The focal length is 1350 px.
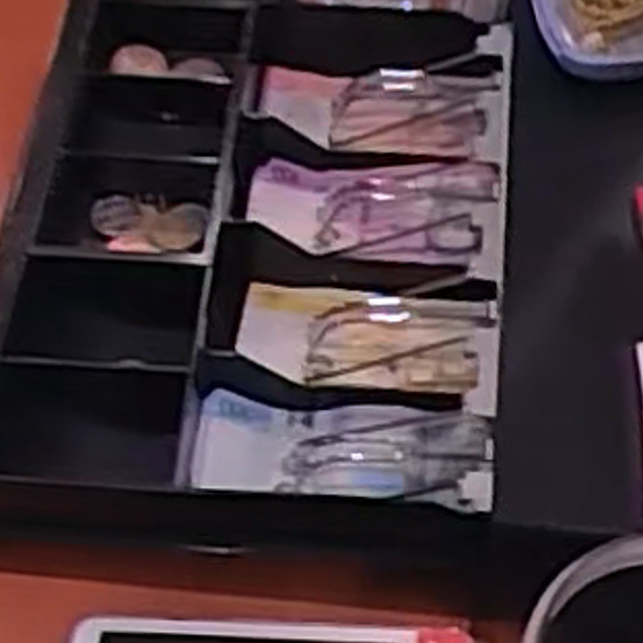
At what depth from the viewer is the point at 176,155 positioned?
0.675 metres

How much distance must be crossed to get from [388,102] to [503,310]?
16.1cm

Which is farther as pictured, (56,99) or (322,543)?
(56,99)

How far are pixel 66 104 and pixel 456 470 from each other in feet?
0.901

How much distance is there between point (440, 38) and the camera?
0.699 meters

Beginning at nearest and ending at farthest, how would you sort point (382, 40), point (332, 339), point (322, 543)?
1. point (322, 543)
2. point (332, 339)
3. point (382, 40)

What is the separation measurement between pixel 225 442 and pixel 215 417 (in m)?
0.012

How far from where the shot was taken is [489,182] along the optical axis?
651 millimetres

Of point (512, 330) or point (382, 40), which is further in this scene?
point (382, 40)

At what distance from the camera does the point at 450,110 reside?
0.697 metres

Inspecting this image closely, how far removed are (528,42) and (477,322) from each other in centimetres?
16.7

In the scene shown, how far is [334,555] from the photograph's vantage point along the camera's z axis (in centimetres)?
55.6

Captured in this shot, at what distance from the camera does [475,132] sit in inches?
27.49

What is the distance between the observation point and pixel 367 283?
2.103 feet

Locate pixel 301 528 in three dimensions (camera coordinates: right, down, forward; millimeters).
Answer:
(-8, 84, 543)

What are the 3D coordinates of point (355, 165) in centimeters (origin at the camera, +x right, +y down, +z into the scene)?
(1.7, -7.6, 68.1)

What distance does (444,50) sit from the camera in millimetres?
698

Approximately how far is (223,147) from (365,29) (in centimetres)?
9.6

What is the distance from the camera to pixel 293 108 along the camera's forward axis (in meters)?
0.731

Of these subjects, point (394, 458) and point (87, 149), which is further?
point (87, 149)

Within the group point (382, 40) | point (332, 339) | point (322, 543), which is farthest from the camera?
point (382, 40)

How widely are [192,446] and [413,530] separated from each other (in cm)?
11.5

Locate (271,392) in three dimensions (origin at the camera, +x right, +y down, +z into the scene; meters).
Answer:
(-0.022, 0.032, 0.605)
